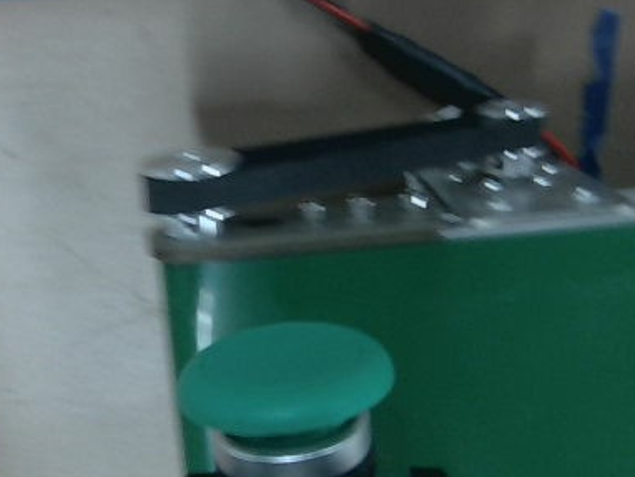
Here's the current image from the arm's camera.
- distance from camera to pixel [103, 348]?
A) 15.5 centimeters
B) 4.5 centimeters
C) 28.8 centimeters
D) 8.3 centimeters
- C
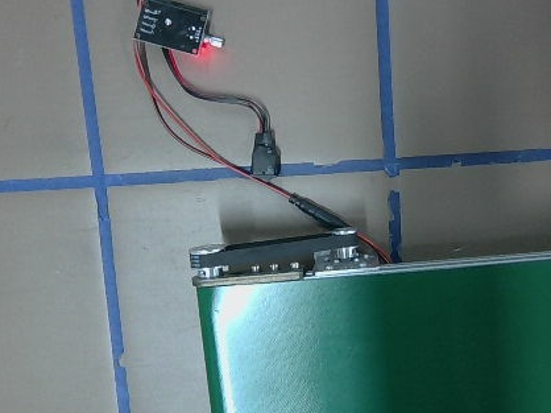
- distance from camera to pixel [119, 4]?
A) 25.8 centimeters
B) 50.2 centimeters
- B
